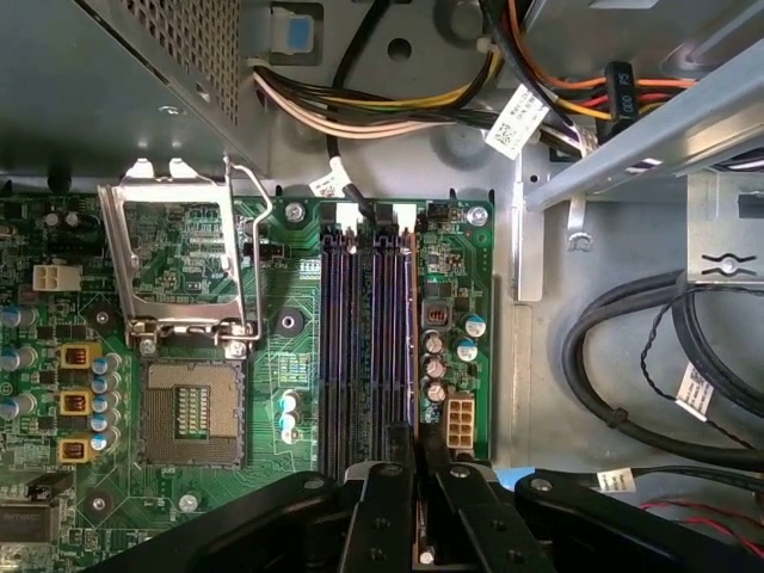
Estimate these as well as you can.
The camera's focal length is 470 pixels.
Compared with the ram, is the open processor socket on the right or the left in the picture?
left
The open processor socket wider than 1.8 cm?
yes
